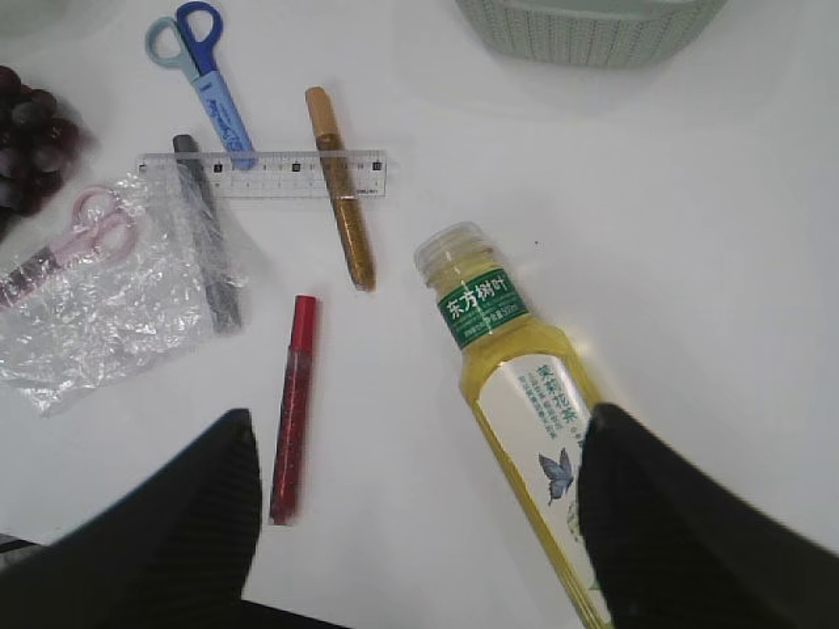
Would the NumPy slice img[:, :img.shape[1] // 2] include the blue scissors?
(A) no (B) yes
B

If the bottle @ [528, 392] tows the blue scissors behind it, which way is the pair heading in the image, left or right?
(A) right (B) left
A

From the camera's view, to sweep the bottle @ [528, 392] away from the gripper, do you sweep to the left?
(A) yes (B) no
B

